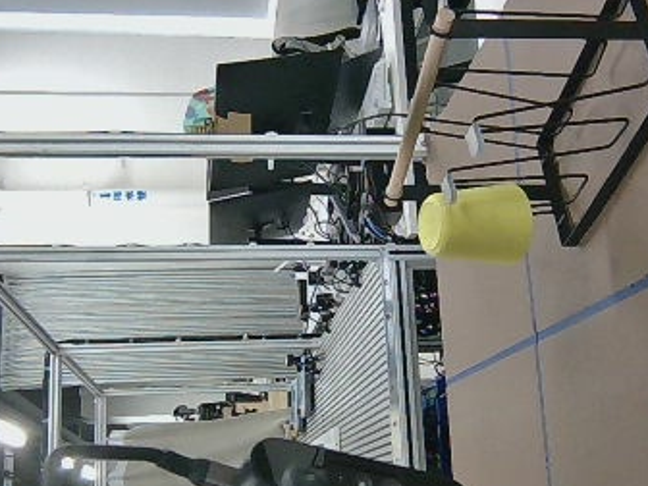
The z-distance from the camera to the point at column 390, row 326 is 80 inches.
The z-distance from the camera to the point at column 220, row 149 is 55 inches.
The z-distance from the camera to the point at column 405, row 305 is 81 inches.
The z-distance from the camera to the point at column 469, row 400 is 49 inches.
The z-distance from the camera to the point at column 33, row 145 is 54 inches.
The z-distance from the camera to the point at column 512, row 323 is 42 inches.
